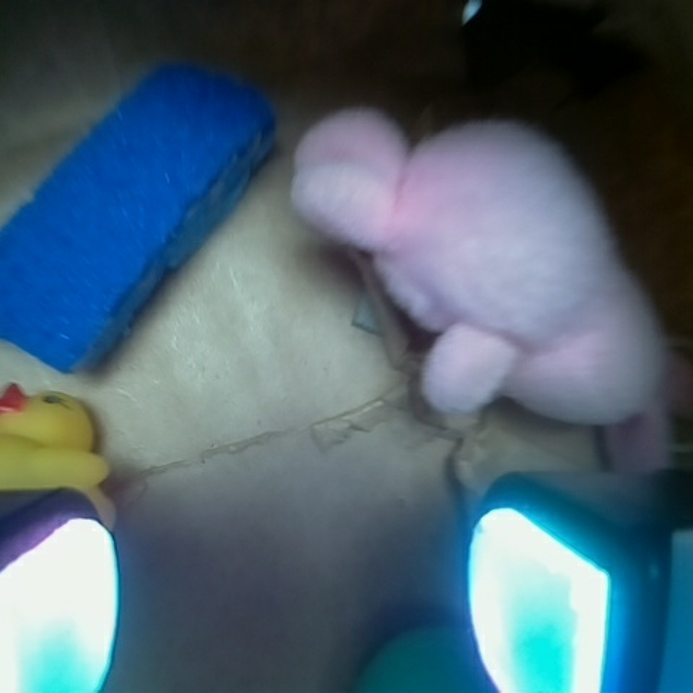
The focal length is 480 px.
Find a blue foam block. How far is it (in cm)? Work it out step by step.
Location: (111, 210)
Endpoints: (13, 343), (233, 79)
Span in pixels = √((233 - 13)² + (343 - 79)²) = 344 px
True span ≈ 6.9 cm
Depth = focal length × true span / span in pixels = 480 × 6.9 / 344 = 9.6 cm
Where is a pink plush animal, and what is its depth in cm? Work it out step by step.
Location: (503, 275)
Endpoints: (434, 333), (604, 216)
Span in pixels = √((604 - 434)² + (333 - 216)²) = 206 px
True span ≈ 3.4 cm
Depth = focal length × true span / span in pixels = 480 × 3.4 / 206 = 7.9 cm
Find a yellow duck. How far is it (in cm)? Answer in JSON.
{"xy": [28, 445], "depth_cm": 8.3}
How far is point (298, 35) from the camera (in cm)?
10.9
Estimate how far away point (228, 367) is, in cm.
11.1
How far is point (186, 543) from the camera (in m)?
0.105
